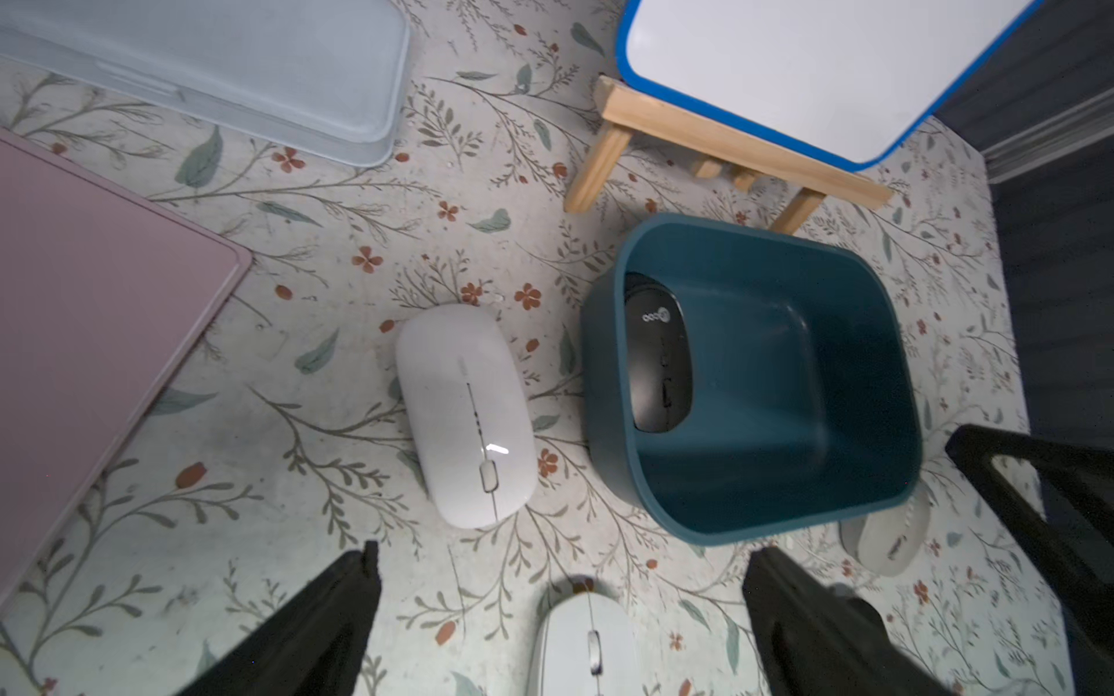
[request] how wide is the white mouse seen at (458, 370), more than 130 millimeters? Format: JSON
[reply] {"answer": false}
[request] Which is farther away in this picture, the wooden easel seen at (632, 112) or the dark teal-blue plastic storage box seen at (795, 445)? Format: JSON
[reply] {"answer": "dark teal-blue plastic storage box"}
